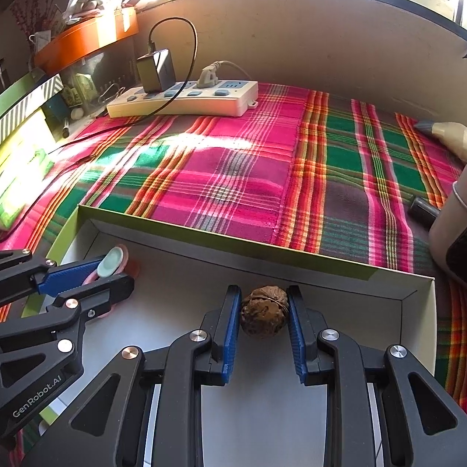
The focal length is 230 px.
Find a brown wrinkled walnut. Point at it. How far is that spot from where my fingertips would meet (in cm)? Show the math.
Where the fingertips would meet: pixel (262, 298), depth ≈ 12.9 cm
Brown wrinkled walnut: pixel (263, 312), depth ≈ 9.6 cm
Ahead = object depth - fingertip depth = 9.6 - 12.9 = -3.3 cm
Right of the fingertips ≈ 0.0 cm
Down from the fingertips ≈ -0.2 cm
Distance = sqrt(ahead^2 + right^2 + down^2) = sqrt((-3.3)^2 + 0.0^2 + (-0.2)^2) = 3.3 cm
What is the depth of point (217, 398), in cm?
9.6
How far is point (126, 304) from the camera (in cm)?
12.3
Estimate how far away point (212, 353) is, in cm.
7.3
